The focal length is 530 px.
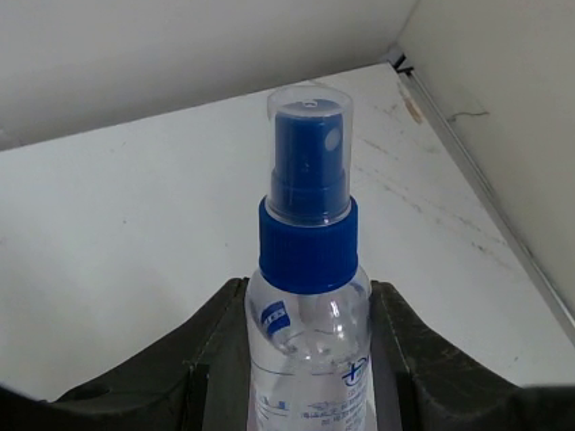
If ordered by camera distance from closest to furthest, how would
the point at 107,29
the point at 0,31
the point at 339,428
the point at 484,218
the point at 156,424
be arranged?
the point at 156,424, the point at 339,428, the point at 0,31, the point at 107,29, the point at 484,218

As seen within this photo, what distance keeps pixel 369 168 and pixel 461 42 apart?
0.154m

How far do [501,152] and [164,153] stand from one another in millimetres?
301

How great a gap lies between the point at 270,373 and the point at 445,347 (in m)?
0.053

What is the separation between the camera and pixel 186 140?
41.3cm

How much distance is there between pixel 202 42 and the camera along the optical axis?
418mm

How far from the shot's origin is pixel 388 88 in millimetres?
503

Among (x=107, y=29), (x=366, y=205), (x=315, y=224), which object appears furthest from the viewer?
(x=366, y=205)

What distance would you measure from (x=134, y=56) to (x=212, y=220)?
0.427ft

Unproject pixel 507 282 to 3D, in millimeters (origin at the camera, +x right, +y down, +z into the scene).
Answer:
(190, 58, 441)

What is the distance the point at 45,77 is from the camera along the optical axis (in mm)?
372

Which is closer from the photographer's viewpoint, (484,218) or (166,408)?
(166,408)

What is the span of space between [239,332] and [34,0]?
11.12 inches

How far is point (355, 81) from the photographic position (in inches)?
19.50

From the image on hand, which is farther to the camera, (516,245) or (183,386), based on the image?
(516,245)

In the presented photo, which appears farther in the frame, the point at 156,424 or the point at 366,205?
the point at 366,205

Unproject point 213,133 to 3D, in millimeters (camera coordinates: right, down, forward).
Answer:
(-57, -64, 422)

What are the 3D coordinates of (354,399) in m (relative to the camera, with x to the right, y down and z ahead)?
(0.018, 0.048, 0.136)

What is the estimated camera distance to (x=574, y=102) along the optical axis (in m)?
0.404

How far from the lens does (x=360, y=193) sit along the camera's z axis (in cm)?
43.8

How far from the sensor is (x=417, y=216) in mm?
445

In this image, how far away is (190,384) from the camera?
81 mm

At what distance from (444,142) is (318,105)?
0.423m
